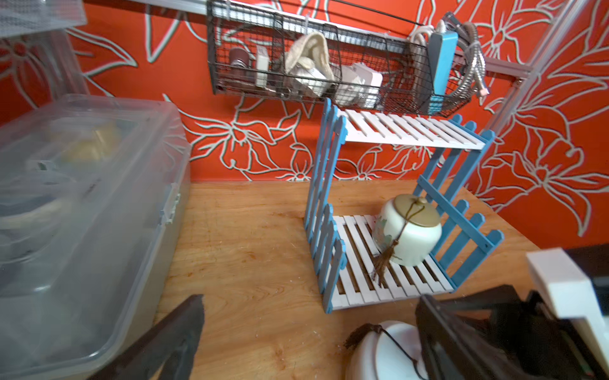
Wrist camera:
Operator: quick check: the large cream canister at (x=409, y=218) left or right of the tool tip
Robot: right
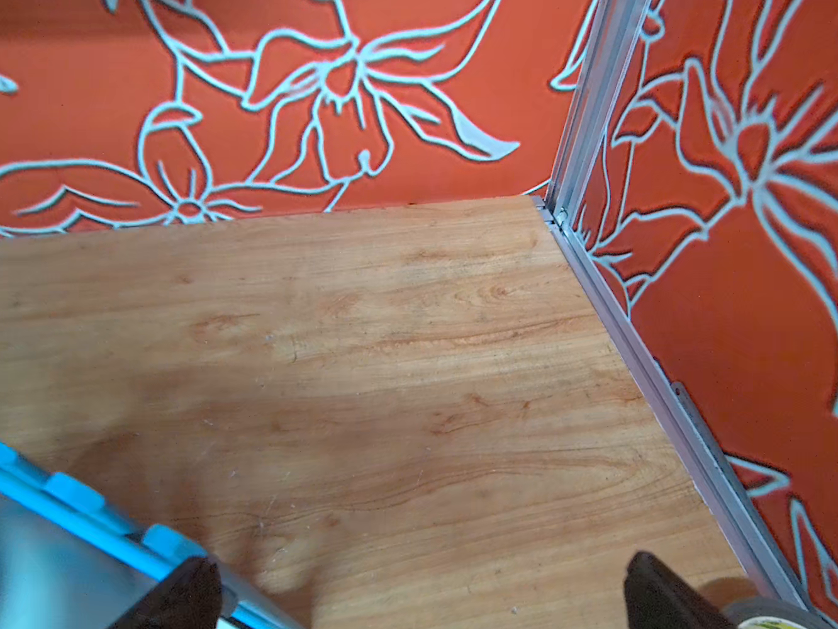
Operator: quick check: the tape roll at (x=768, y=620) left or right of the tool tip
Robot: right
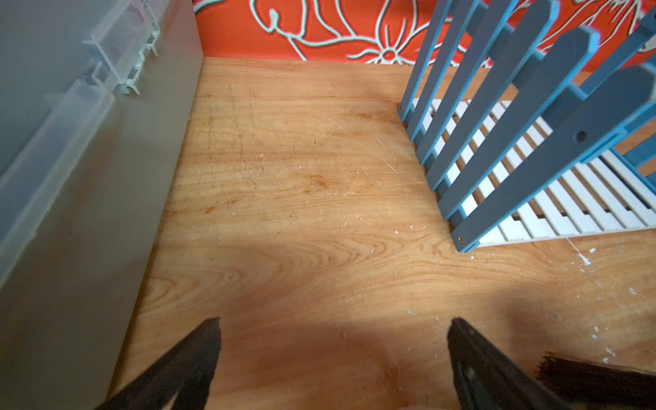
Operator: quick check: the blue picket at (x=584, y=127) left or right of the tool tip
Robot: right
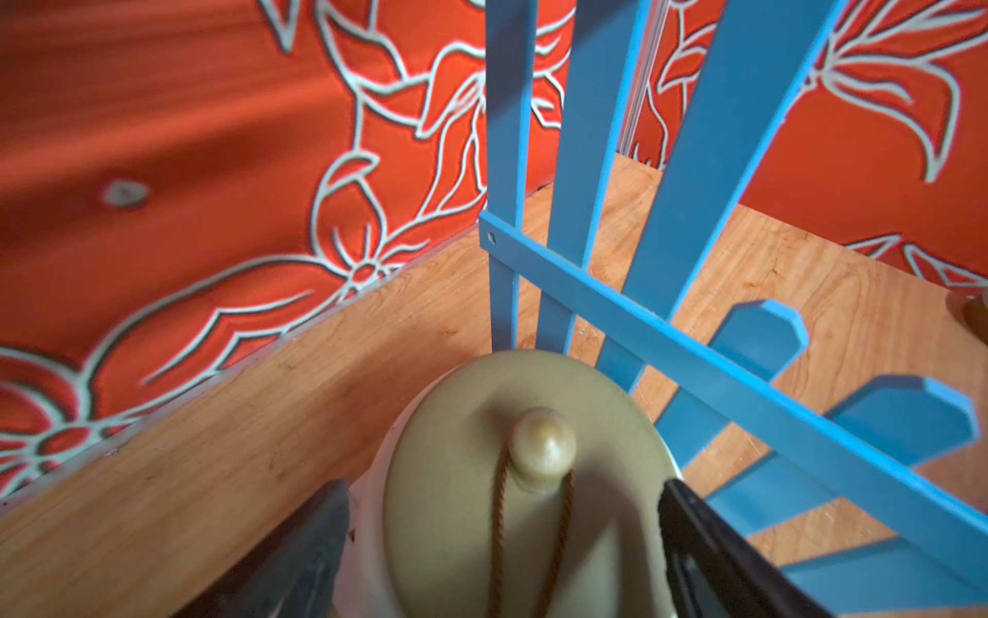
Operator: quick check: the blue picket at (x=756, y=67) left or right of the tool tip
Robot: right
